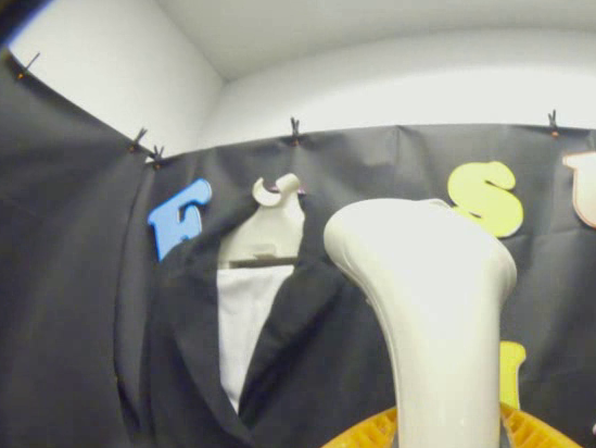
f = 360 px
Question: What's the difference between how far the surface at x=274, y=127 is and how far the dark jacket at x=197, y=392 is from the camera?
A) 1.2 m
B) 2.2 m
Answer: A

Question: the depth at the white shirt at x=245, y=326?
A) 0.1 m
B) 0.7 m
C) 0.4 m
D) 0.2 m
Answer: C

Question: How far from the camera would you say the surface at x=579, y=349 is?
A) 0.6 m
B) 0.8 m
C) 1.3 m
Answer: A

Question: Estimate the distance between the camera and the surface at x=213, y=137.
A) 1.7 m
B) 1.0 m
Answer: A

